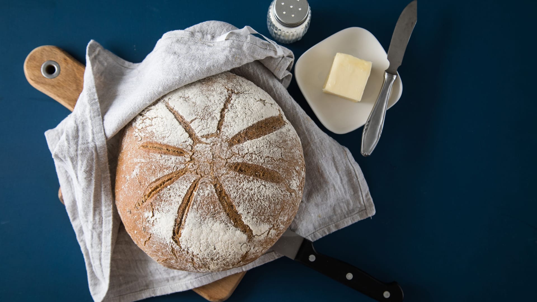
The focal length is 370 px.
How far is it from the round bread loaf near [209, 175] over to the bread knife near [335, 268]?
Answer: Roughly 194 millimeters.
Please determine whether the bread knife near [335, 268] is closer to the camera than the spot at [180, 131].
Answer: No.
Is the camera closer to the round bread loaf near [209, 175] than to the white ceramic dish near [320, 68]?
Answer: Yes.
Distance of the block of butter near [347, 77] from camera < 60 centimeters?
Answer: Yes.
